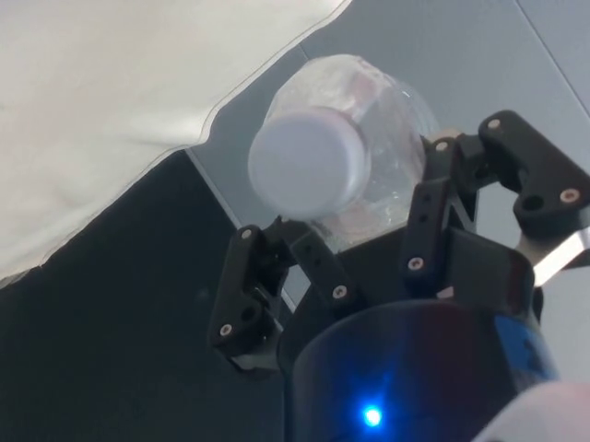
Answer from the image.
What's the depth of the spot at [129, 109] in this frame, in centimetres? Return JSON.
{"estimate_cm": 47.9}
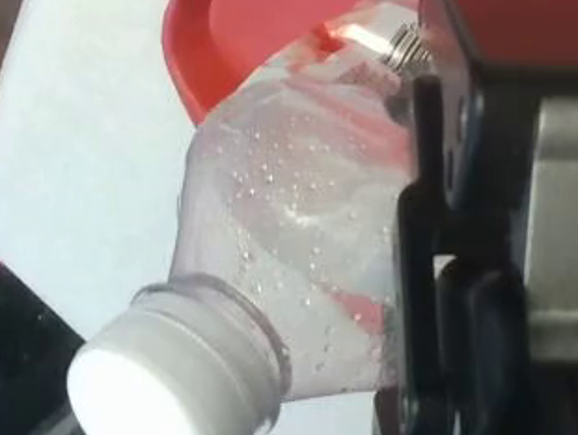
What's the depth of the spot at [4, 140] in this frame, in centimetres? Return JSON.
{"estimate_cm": 58.9}
